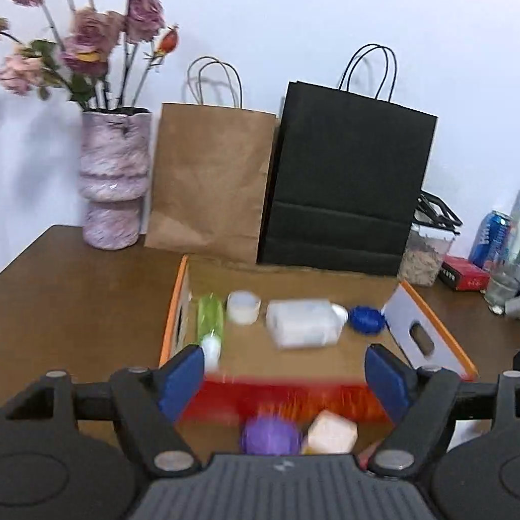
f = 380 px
If a person looks straight into the lens, is the blue cap near (367, 319) on their left side relative to the white roll?
(A) yes
(B) no
Answer: A
From the camera's viewpoint, on which side of the blue cap near (367, 319) is the white roll not located: right or left?
(A) right
(B) left
Answer: A
